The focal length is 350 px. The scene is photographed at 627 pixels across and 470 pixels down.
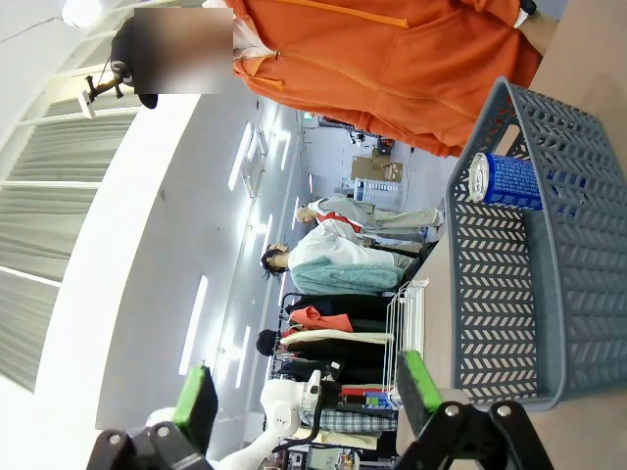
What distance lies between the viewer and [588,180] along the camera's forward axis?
25.9 cm

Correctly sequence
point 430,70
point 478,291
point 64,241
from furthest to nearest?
point 64,241 > point 430,70 > point 478,291

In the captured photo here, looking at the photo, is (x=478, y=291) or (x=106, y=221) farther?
(x=106, y=221)

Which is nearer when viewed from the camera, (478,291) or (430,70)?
(478,291)

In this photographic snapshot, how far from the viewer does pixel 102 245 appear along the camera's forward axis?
2.178 metres

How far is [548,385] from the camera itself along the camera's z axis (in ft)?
1.127

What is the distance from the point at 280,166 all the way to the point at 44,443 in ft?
14.026

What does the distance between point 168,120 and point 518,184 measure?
2879mm

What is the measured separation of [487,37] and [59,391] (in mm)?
2685

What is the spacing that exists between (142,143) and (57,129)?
47.07 inches

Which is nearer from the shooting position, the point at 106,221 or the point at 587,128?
the point at 587,128

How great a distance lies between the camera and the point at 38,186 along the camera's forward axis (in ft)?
8.116

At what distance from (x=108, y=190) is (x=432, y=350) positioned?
2.470 m

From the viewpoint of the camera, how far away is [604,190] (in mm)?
258

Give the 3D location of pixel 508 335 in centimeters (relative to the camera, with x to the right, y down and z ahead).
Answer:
(24.7, 11.8, 39.3)

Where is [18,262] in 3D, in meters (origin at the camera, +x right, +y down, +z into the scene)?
(-2.448, 0.173, 2.197)

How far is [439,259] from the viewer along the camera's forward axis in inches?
40.25

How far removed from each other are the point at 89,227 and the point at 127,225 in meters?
0.330

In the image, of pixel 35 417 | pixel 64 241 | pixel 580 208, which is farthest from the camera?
pixel 64 241

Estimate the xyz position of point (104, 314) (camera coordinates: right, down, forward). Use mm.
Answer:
(-1358, 472, 1987)

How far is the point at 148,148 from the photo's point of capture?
253.7 cm

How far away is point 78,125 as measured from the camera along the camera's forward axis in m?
2.749

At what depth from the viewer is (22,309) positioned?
206.1cm
